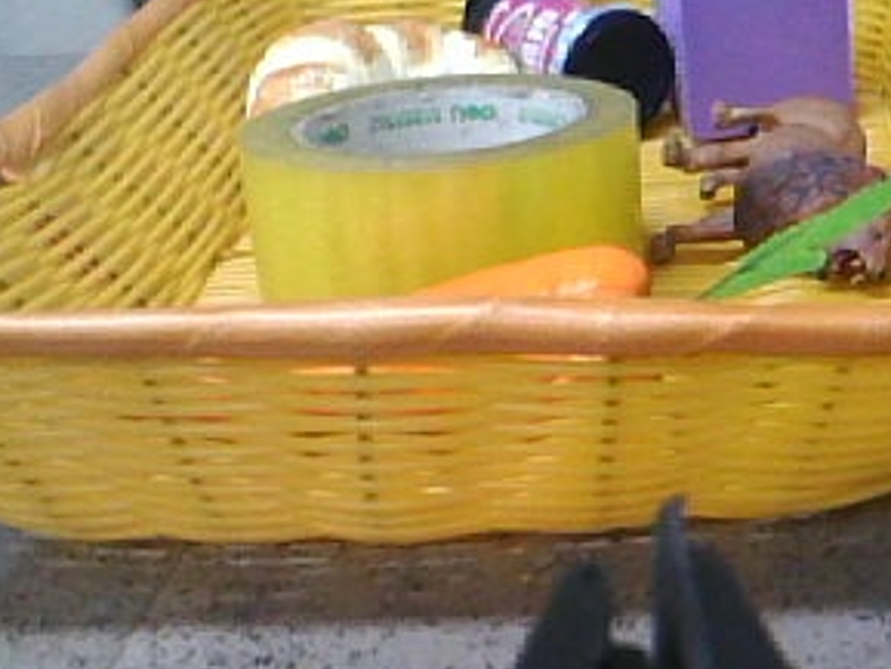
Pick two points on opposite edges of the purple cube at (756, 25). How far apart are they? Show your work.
True span ≈ 6.3 cm
Opposite edges: (669, 39), (849, 12)
Apparent span = √((849 − 669)² + (39 − 12)²) = 182 px
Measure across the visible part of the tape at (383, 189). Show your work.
True span ≈ 10.1 cm
Opposite edges: (249, 205), (635, 160)
Apparent span = √((635 − 249)² + (205 − 160)²) = 389 px
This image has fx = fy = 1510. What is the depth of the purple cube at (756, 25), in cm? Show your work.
Depth = focal length × true span ÷ apparent span = 1510 × 6.3 ÷ 182 = 52.3 cm
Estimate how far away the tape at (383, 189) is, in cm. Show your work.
Depth = focal length × true span ÷ apparent span = 1510 × 10.1 ÷ 389 = 39.2 cm
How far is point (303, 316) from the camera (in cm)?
27.5
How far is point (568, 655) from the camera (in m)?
0.096
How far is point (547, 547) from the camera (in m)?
0.320
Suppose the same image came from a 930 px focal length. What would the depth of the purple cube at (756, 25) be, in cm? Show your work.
Depth = focal length × true span ÷ apparent span = 930 × 6.3 ÷ 182 = 32.2 cm
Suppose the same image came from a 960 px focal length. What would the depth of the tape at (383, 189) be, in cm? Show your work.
Depth = focal length × true span ÷ apparent span = 960 × 10.1 ÷ 389 = 24.9 cm
